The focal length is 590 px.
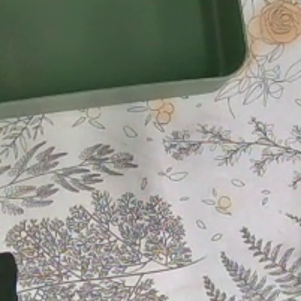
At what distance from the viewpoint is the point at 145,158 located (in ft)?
1.151

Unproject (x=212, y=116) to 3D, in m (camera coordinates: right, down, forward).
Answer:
(0.037, -0.020, 0.353)

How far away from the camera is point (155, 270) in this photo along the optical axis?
347 mm

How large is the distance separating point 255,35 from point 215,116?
0.181 ft

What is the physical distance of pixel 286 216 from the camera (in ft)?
1.149

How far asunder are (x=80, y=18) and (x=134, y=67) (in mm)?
43

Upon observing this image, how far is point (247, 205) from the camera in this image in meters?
0.350

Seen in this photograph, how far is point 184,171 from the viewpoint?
0.351 m

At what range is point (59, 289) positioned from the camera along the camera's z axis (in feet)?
1.136

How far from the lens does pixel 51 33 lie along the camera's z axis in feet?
1.155

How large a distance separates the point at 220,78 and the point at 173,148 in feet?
0.227

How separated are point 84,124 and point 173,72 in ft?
0.200

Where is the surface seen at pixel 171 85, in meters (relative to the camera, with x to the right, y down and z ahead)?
(0.011, -0.033, 0.303)

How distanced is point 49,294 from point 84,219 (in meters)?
0.049

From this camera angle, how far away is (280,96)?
35.4cm

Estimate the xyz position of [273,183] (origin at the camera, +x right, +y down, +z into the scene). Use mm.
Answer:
(75, 20, 351)

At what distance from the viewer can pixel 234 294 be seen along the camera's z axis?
1.139ft

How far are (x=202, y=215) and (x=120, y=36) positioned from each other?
0.117 meters
